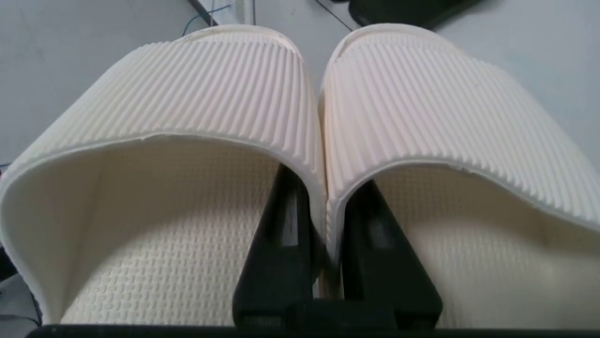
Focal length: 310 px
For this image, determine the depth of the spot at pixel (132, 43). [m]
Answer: Approximately 1.426 metres.
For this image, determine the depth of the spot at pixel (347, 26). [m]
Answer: Approximately 0.335 metres.
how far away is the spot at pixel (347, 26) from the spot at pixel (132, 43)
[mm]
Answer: Approximately 1436 millimetres.
